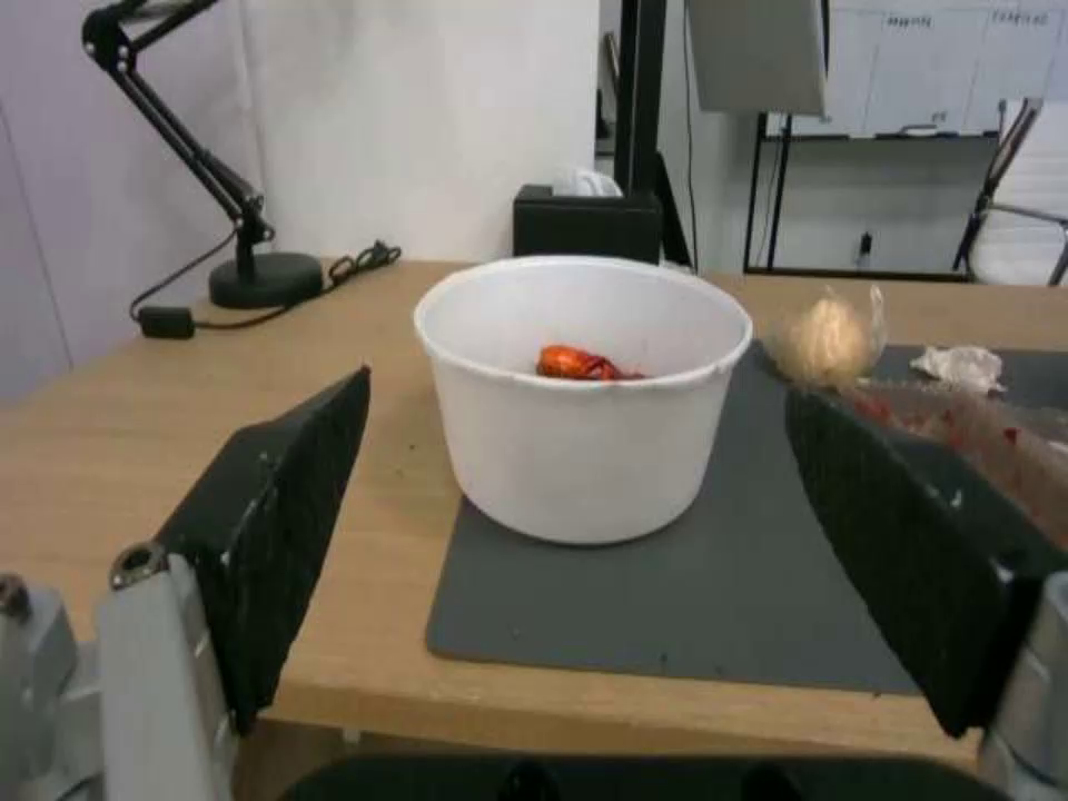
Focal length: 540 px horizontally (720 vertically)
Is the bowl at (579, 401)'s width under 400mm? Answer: Yes
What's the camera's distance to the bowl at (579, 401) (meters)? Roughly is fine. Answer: 0.28
